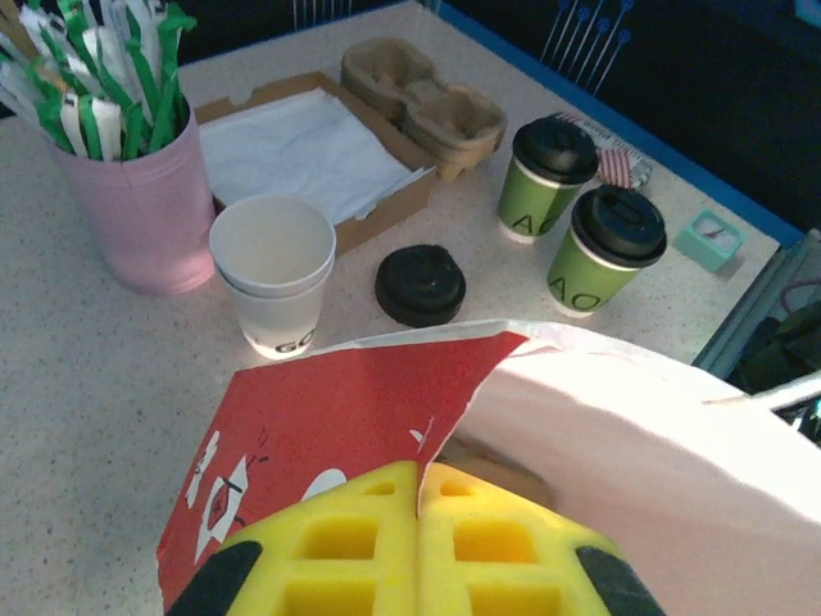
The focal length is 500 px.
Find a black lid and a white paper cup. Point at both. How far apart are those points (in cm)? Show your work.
Black lid: pixel (422, 284), depth ~ 47.5 cm
White paper cup: pixel (272, 270), depth ~ 41.4 cm
Gap across the image ~ 12.6 cm
Depth gap = 47.5 - 41.4 = 6.1 cm
Total distance = sqrt(gap across the image**2 + depth gap**2) = sqrt(12.6**2 + 6.1**2) = 14.0 cm
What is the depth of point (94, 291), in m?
0.449
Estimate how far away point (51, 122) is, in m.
0.297
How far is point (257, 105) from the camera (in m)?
0.575
